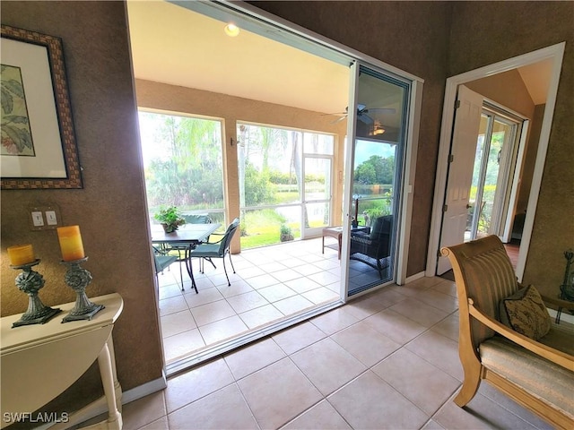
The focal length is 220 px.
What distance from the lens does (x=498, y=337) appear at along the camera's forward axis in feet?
4.27

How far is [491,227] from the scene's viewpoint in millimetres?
4641

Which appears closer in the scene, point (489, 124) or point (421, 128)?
point (421, 128)

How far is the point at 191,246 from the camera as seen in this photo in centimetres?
262

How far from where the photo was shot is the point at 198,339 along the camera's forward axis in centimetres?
191

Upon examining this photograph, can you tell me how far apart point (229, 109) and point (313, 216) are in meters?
2.88

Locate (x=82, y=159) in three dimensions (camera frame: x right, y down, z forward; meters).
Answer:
(-1.02, -0.28, 1.11)

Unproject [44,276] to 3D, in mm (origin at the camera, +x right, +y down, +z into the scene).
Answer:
(-1184, 300, 1090)

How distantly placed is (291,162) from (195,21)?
301cm

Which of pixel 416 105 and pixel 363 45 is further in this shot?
pixel 416 105

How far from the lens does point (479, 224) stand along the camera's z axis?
4523 mm

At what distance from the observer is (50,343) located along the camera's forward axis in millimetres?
929

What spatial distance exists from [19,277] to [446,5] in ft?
14.1

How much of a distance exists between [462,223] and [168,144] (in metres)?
4.56

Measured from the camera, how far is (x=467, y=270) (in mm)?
1231

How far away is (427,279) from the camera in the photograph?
301 cm

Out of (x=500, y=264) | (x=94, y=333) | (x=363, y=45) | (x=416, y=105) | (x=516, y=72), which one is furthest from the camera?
(x=516, y=72)

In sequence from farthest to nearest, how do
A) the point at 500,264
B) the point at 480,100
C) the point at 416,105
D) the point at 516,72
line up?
1. the point at 516,72
2. the point at 480,100
3. the point at 416,105
4. the point at 500,264

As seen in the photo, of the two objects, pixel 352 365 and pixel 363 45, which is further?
pixel 363 45

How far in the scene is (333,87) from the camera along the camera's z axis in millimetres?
3469

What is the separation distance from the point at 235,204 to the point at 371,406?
3355 millimetres

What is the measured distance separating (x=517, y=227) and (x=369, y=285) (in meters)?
4.44

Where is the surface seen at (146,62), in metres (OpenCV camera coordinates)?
(-1.64, -1.78, 2.61)
